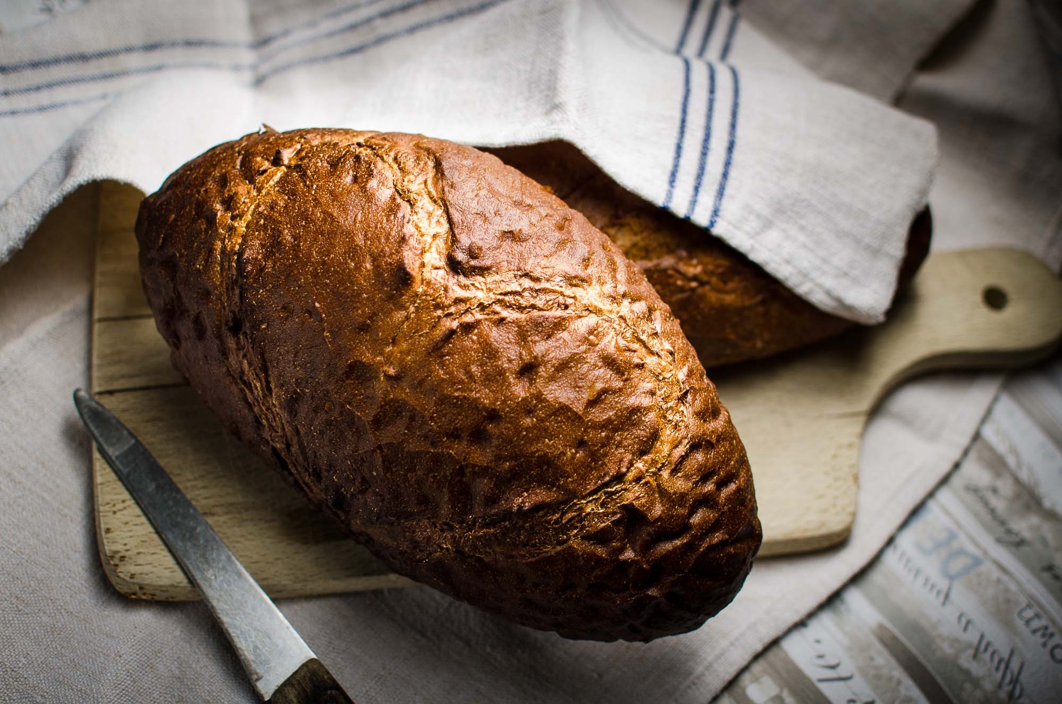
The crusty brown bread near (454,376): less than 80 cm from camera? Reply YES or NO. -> YES
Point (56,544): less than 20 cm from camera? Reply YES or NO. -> NO
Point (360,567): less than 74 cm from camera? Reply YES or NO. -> YES
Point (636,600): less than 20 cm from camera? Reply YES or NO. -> NO
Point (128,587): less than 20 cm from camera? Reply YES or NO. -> NO
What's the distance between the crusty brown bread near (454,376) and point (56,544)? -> 204 mm
